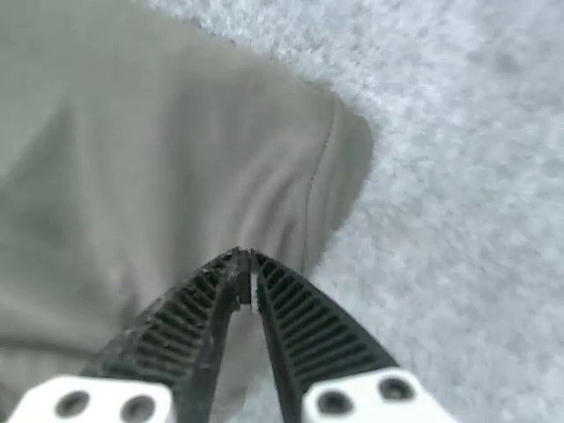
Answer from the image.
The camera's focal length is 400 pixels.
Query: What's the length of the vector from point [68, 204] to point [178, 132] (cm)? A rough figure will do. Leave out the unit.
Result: 5
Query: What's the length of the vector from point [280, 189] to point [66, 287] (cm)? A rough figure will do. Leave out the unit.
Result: 9
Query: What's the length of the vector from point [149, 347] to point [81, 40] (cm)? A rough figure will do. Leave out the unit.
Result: 11
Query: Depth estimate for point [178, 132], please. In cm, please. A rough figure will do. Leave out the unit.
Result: 15
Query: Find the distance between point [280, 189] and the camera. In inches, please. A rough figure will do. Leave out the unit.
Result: 6
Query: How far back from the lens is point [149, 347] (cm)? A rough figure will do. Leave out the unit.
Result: 9
